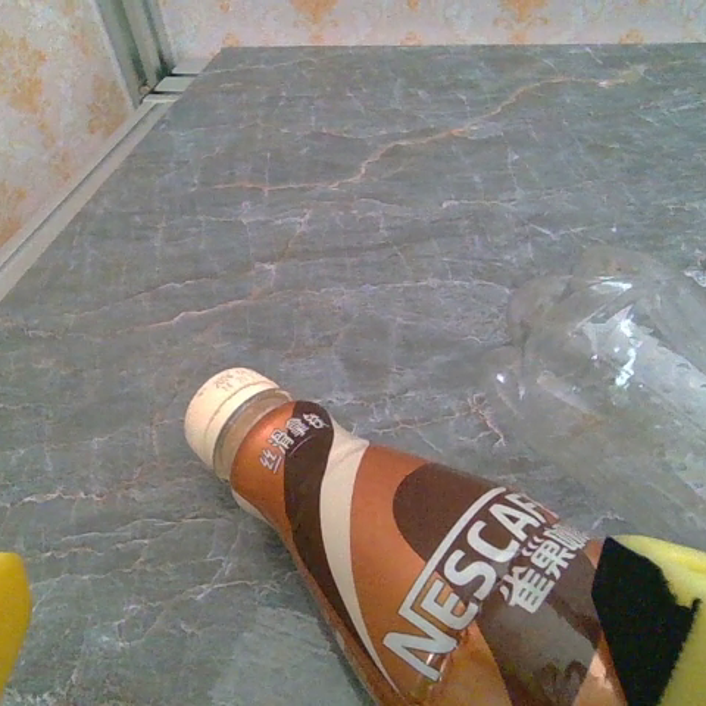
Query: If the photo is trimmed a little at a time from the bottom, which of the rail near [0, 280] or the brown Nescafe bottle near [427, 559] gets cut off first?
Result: The brown Nescafe bottle.
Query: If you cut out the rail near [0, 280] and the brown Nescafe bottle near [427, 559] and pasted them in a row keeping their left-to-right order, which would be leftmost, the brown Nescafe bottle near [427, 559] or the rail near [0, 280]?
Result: The rail.
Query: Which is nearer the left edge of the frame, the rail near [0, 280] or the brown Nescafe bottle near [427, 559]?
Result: The rail.
